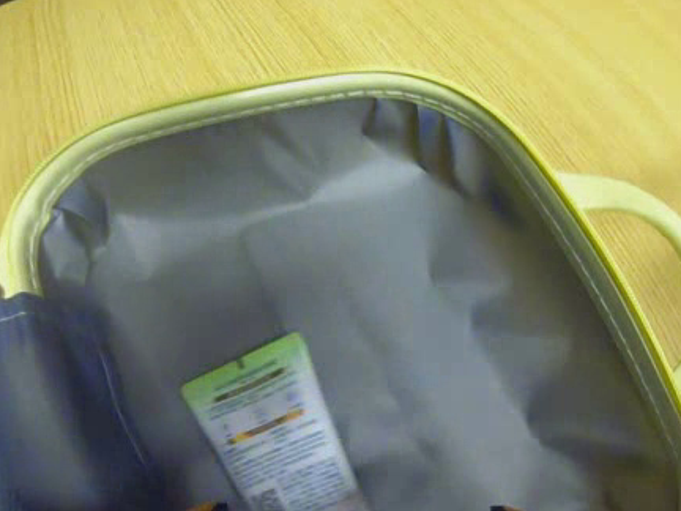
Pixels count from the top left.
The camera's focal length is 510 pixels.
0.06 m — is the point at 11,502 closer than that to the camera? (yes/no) No.
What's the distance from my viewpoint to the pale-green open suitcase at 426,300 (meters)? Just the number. 0.247
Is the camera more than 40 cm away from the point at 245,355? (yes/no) No.
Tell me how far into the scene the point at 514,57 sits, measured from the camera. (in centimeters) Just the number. 34.3
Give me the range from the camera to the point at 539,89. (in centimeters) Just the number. 33.2
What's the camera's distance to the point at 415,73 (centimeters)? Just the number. 21.4
